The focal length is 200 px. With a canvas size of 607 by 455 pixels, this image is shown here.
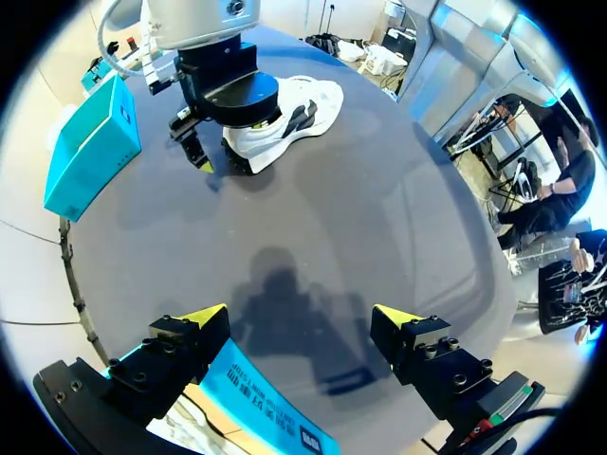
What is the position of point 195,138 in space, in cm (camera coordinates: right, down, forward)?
(-12.8, -11.2, 19.9)

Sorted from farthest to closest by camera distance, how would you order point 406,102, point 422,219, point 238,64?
1. point 406,102
2. point 422,219
3. point 238,64

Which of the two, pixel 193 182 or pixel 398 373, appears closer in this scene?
pixel 398 373

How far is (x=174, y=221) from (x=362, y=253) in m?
0.337

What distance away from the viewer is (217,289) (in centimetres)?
29.0

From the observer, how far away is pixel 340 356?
279 mm

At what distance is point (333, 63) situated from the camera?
0.460m

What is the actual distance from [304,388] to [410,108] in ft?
3.257

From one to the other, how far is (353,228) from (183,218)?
0.979 feet

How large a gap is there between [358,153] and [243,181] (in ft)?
0.757

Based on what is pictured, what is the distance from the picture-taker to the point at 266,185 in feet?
1.111

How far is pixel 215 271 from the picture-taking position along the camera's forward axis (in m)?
0.297

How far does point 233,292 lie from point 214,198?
6.43 inches

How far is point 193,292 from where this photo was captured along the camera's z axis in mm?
285

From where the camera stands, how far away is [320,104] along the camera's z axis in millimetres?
329

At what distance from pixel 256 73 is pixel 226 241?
248 mm

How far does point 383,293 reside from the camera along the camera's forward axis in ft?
1.018

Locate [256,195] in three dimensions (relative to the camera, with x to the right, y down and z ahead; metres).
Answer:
(-0.077, -0.062, 0.332)

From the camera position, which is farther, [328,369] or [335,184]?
[335,184]

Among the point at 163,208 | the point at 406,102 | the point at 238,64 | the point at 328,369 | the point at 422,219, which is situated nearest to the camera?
the point at 238,64

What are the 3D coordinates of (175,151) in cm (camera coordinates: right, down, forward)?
(-26.9, -17.3, 34.3)

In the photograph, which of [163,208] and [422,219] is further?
[422,219]

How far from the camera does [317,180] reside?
34.8 centimetres
